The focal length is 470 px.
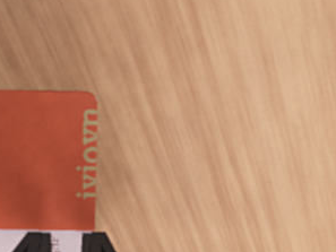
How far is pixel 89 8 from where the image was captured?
0.367ft

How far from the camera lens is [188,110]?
12.7cm

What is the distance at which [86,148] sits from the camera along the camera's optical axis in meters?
0.127

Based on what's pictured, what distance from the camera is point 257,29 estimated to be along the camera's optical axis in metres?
0.120

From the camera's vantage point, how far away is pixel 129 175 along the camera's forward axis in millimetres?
133

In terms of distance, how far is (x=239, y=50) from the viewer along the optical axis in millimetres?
122

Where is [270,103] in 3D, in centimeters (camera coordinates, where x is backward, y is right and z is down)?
(-12.9, 2.6, -0.6)

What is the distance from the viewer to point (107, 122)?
125mm

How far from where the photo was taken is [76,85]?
0.120m

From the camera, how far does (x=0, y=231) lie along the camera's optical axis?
13.5 cm
